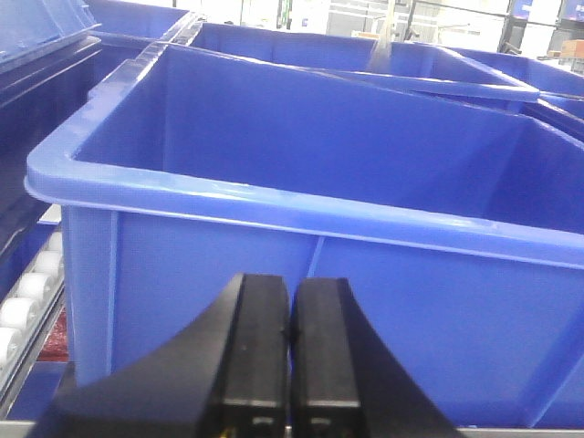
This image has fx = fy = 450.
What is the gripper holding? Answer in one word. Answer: Nothing
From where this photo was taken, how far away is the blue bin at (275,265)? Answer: That's 24.0 centimeters.
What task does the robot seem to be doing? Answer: It seems to be approaching a storage container, perhaps to pick something from it or move it.
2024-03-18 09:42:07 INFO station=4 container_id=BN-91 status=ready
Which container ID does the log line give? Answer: The log line gives the container ID as BN-91.
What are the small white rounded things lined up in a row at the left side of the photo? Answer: They look like the rollers or wheels of a conveyor or flow rack.
